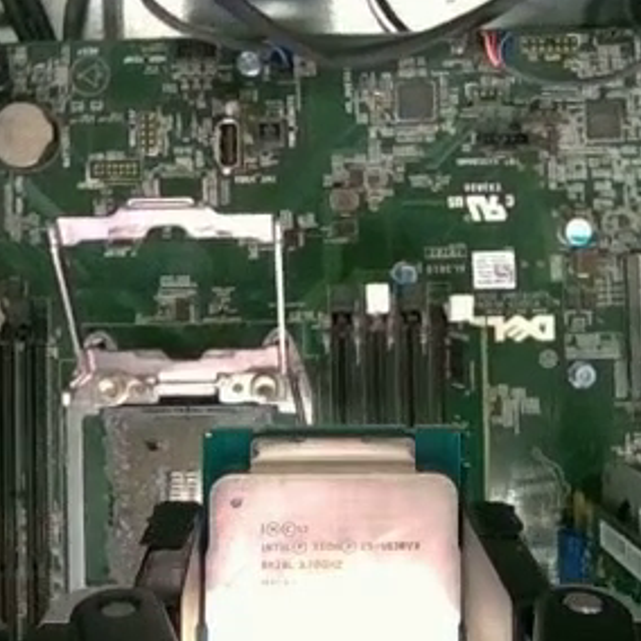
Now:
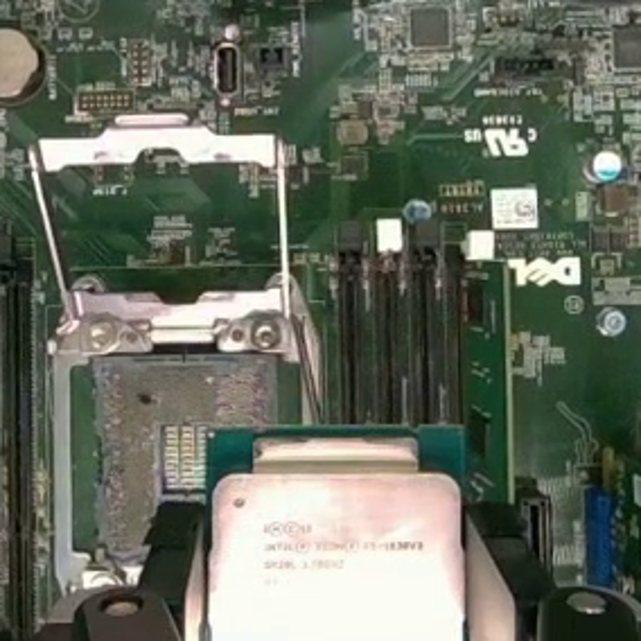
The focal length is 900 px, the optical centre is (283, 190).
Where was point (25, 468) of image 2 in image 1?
[42, 511]
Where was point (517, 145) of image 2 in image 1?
[497, 211]
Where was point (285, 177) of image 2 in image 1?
[282, 242]
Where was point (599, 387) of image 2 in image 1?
[571, 435]
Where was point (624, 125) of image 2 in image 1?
[595, 192]
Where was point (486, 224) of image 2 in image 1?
[467, 285]
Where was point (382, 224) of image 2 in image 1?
[371, 288]
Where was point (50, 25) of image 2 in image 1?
[64, 98]
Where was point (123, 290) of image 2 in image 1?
[131, 347]
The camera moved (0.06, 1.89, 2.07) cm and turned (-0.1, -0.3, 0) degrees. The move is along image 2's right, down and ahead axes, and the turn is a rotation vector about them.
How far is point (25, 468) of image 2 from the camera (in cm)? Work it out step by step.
In image 1: (42, 511)
Lens distortion: small
With the camera's turn undone = (42, 511) rotated by (0.1, 0.3, 0) degrees = (47, 509)
Shift in y = 509 - 468 = 41 px
Pixels from centre = 509 - 190 = 319 px
Depth = (focal length * move down - pixels from centre * move ahead) / shift = (900 * 1.89 - 319 * 2.07) / 41 = (1701 - 660.33) / 41 = 1040.67 / 41 = 25.4 cm
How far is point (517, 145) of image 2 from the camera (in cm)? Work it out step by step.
In image 1: (497, 211)
Lens distortion: small
With the camera's turn undone = (497, 211) rotated by (0.1, 0.3, 0) degrees = (502, 209)
Shift in y = 209 - 145 = 64 px
Pixels from centre = 209 - 190 = 19 px
Depth = (focal length * move down - pixels from centre * move ahead) / shift = (900 * 1.89 - 19 * 2.07) / 64 = (1701 - 39.33) / 64 = 1661.67 / 64 = 26.0 cm
